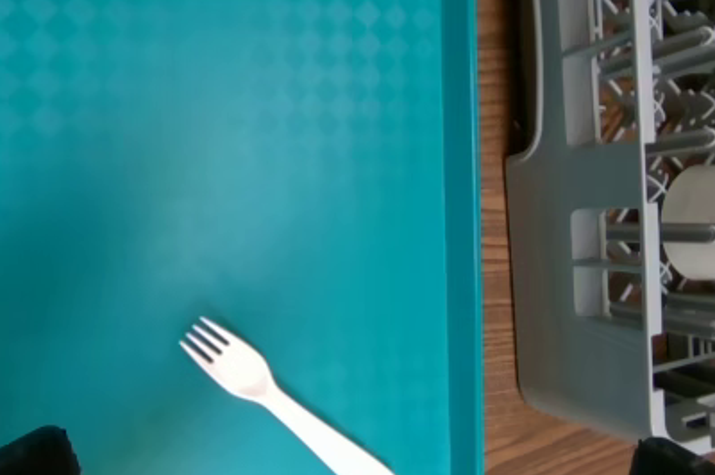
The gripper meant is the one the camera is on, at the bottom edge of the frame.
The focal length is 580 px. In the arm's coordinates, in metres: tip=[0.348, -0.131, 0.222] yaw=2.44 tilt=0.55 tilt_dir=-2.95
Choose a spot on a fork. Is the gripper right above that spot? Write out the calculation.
Fork: pixel (218, 350)
Where the gripper would land: (197, 302)
Error right in the image ≈ 0.011 m
Error up in the image ≈ -0.026 m
Image right, in the arm's axes = (cos(yaw), sin(yaw)) = (cos(2.44), sin(2.44)) = (-0.764, 0.645)
Image up, in the arm's axes = (-sin(yaw), cos(yaw)) = (-0.645, -0.764)
Move = error right * image right + error up * image up = 0.011 * (-0.764, 0.645) + (-0.026) * (-0.645, -0.764) = (0.008, 0.027) m
Goal = tip + move = (0.348, -0.131) + (0.008, 0.027) = (0.356, -0.104) m
Length of the move = sqrt(0.008^2 + 0.027^2) = 0.028 m
Lined up (within 0.02 m)? 0.028 >= 0.02, so no
